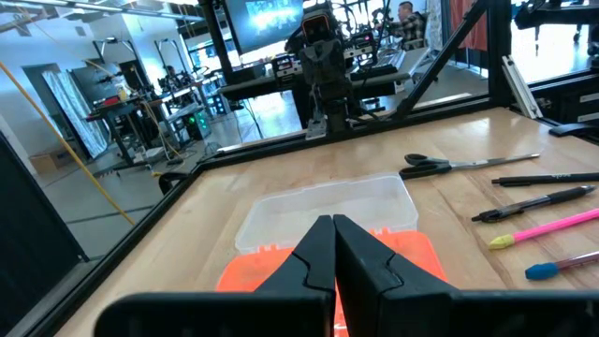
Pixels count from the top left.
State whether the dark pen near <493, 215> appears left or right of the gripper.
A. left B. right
B
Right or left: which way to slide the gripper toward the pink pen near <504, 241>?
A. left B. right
B
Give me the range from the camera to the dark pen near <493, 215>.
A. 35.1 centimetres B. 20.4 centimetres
A
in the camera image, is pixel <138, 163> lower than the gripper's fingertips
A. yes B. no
B
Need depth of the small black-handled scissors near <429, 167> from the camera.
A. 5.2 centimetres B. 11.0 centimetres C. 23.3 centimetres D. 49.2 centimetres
D
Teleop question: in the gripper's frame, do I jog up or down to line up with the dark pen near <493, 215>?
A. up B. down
B
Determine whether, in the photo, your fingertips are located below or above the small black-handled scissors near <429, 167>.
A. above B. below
B
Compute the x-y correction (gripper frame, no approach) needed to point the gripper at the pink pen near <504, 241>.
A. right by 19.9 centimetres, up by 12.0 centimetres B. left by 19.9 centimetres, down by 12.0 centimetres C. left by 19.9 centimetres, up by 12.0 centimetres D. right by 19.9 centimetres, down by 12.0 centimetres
D
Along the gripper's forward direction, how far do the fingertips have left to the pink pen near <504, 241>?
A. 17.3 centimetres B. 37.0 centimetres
A
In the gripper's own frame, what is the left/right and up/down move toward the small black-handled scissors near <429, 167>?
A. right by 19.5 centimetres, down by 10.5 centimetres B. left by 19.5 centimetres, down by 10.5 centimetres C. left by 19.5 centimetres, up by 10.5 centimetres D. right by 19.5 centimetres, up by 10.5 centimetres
A
